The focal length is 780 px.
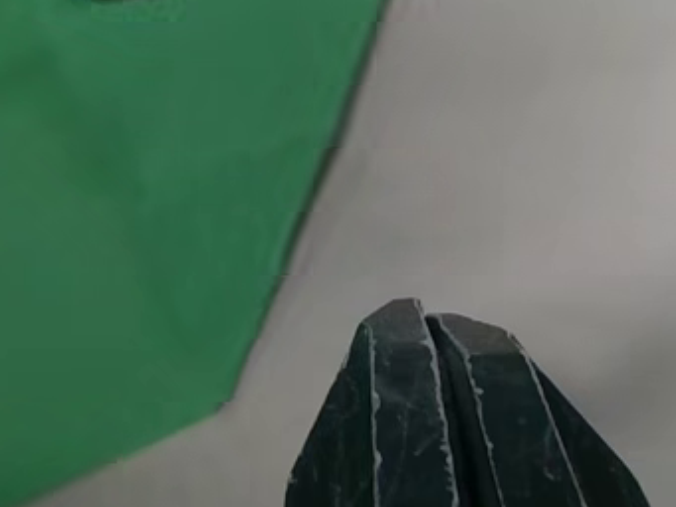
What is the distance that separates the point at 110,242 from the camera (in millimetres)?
122

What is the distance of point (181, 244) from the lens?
0.12 m

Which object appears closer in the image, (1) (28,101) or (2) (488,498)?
(2) (488,498)

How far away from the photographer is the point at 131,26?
13.5cm

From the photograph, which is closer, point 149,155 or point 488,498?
point 488,498

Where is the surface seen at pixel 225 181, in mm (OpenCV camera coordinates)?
(-18, -12, 125)

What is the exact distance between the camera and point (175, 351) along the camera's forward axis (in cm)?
11.6

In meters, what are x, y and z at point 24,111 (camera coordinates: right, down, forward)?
(-0.052, -0.024, 0.131)

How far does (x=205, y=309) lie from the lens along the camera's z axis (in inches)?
4.65

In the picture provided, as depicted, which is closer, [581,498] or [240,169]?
[581,498]

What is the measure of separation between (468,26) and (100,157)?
0.07 m

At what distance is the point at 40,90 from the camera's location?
132 millimetres

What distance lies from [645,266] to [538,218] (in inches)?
0.76

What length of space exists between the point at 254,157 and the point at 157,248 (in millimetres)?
21

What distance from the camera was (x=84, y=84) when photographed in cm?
13.2

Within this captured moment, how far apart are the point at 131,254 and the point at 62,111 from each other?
2.9 cm

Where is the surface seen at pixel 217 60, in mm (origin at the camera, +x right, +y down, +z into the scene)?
(-21, -33, 133)

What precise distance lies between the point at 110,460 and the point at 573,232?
0.260 ft

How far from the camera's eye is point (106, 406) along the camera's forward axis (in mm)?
113

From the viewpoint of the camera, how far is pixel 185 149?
0.13 meters

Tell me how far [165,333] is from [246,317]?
0.040 feet
